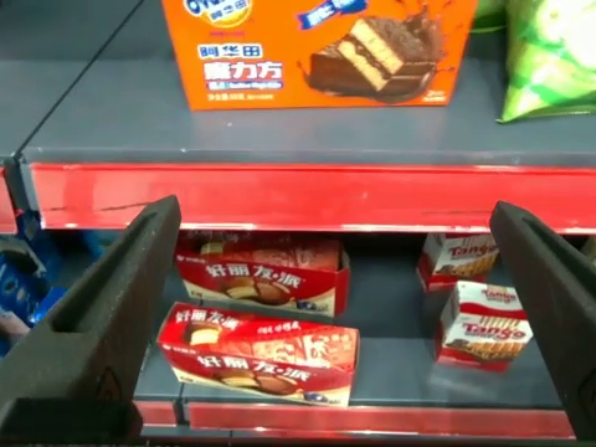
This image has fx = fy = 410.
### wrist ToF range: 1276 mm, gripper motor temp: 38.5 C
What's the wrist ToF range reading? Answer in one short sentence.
The wrist ToF range reads 1276 mm.

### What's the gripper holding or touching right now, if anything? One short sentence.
The gripper isn't holding anything.

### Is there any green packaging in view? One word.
Yes

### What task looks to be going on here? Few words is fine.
Picking or stocking shelf items

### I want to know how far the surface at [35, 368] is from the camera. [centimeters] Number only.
6.9

